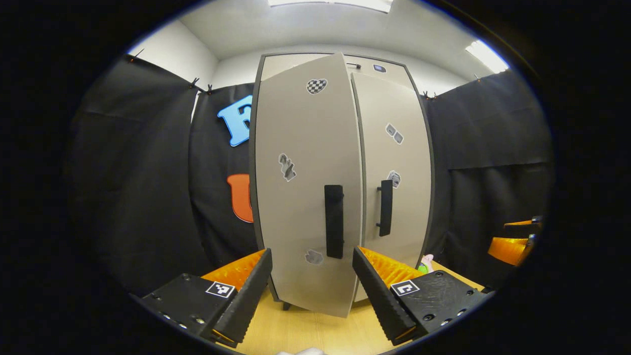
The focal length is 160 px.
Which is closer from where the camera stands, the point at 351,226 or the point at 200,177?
the point at 351,226

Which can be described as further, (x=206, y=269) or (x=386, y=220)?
(x=206, y=269)

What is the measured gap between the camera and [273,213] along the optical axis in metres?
0.350

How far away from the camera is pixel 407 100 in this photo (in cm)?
33.2

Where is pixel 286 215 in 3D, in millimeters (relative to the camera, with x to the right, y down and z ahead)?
(-63, 91, 333)

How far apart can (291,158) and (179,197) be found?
783 millimetres

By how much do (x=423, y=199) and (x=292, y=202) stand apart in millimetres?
330

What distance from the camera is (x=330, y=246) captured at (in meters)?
0.286

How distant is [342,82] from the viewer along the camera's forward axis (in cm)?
26.3

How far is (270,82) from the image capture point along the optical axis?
0.351m

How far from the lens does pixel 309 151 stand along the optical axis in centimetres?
30.1

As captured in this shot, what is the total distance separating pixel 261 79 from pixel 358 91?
303mm

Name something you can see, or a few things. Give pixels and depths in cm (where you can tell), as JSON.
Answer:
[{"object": "wooden table", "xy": [307, 335]}, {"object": "shoe cabinet", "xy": [342, 188], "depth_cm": 27.5}]

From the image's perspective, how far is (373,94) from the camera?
0.922ft

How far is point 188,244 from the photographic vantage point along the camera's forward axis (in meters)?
0.620

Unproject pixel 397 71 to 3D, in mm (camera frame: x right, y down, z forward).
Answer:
(301, -443, 412)

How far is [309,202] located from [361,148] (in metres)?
0.150
